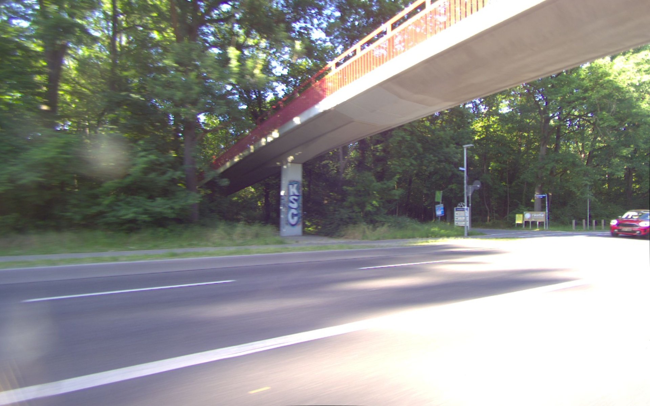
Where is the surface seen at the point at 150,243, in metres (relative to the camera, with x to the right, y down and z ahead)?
(-6.52, 1.35, 12.26)

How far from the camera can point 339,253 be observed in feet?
31.9

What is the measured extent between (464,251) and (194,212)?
489 inches

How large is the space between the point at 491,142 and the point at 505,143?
358cm

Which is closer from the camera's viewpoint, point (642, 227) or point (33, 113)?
point (33, 113)

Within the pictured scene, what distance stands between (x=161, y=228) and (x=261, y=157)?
8.38 meters

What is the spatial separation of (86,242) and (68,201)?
2.54 m

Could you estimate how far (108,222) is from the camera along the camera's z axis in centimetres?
1331

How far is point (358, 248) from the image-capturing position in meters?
10.9

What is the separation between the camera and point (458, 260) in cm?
907

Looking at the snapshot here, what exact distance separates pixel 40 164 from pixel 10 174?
3.09 feet

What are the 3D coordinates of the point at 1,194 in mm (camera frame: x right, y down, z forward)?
(-12617, -424, 12906)

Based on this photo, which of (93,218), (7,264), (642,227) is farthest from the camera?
(642,227)

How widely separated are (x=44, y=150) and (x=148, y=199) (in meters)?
3.70

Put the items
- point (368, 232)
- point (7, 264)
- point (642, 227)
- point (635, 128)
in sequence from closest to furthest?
point (7, 264)
point (368, 232)
point (642, 227)
point (635, 128)

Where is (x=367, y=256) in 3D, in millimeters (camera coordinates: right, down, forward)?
(1100, 1362, 9216)

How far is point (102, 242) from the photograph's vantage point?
1219cm

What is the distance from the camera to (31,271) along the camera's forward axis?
6.55m

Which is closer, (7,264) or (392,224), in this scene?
(7,264)

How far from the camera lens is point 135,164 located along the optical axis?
48.5 feet

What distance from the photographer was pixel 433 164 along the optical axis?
23.8 m

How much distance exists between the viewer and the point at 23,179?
11.2 meters

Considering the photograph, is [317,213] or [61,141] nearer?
[61,141]
